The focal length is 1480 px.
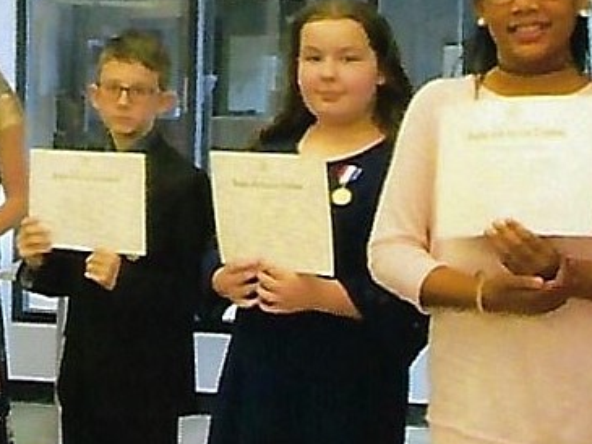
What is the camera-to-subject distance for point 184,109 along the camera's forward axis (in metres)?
6.12

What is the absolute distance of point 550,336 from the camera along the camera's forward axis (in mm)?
1950

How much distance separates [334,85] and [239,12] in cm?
387

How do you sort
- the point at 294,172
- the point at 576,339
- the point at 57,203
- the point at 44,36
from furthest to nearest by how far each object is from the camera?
the point at 44,36, the point at 57,203, the point at 294,172, the point at 576,339

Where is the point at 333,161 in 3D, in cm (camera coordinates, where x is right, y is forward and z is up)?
(6, 240, 10)

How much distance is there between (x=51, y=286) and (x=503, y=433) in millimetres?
1171

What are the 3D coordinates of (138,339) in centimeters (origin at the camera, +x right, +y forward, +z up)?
(-30, 283, -23)

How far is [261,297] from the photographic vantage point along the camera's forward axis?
2361mm

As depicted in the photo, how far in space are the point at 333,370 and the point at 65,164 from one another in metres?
0.68

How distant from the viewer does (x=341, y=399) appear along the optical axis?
239 centimetres

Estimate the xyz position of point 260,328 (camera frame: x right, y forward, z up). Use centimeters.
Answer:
(-6, 246, -18)

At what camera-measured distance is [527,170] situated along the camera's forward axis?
1.90 metres

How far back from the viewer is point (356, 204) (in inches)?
93.6

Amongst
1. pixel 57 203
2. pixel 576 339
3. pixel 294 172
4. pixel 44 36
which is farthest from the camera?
pixel 44 36

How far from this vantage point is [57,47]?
20.5 feet

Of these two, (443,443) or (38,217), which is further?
(38,217)

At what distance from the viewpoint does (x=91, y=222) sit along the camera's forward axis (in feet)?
8.86

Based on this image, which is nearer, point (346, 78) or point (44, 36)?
point (346, 78)

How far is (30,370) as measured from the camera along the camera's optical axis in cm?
609

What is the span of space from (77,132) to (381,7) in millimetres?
1375

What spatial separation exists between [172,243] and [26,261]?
29 centimetres

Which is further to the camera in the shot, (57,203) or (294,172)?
(57,203)

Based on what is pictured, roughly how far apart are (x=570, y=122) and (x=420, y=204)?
28 cm
